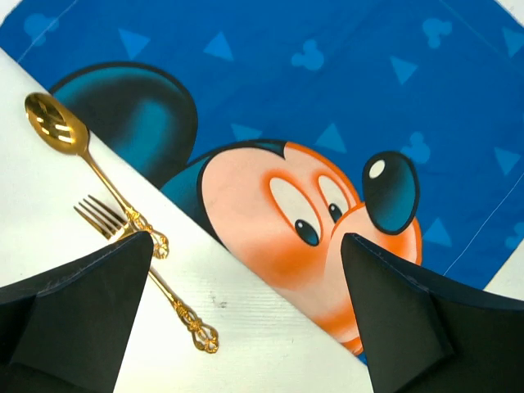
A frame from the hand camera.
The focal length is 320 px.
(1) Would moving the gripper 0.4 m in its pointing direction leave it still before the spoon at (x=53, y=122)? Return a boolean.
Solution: false
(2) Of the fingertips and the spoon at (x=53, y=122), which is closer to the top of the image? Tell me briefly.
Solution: The spoon at (x=53, y=122) is closer to the top edge than the fingertips.
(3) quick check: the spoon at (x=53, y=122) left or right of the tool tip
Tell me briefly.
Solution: With respect to the fingers, the spoon at (x=53, y=122) is located on the left.
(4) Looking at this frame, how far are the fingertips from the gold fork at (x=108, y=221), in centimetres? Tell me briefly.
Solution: The straight-line distance between the gripper tips and the gold fork at (x=108, y=221) is 22.8 cm.
